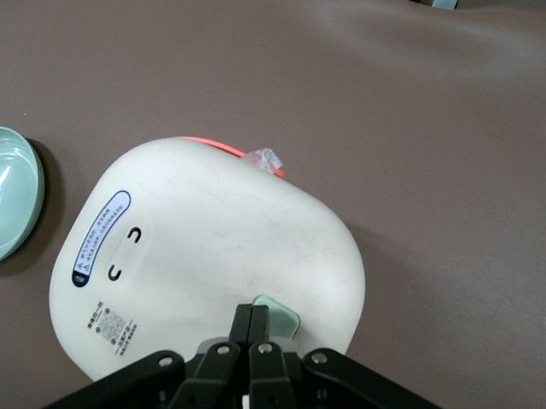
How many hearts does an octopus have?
Three
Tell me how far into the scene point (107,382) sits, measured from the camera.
93 mm
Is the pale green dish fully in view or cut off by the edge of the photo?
It is cut off by the left edge.
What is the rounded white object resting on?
A brownish-grey surface
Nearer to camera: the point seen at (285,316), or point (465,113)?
The point seen at (285,316)
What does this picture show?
A robot gripper is over a rounded white object with a blue-edged label and printed markings, lying on a brownish surface with part of a pale green dish at the left.
